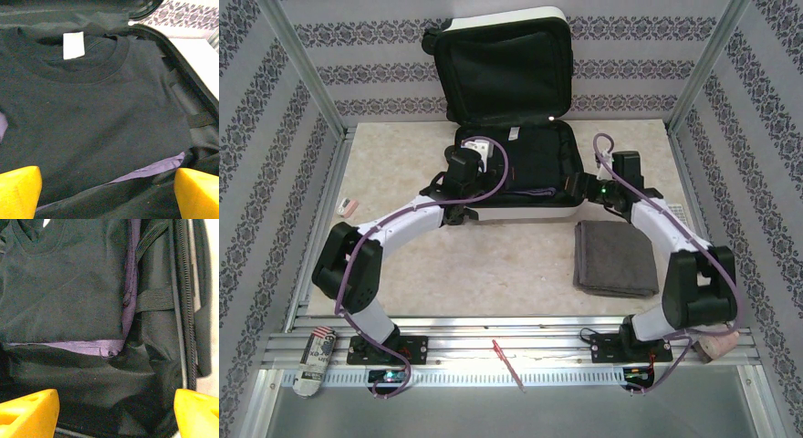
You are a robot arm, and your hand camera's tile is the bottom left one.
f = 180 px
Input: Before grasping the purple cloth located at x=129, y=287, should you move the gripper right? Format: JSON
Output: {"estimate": true}
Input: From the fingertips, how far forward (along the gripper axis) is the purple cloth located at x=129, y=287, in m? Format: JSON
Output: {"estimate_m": 0.132}
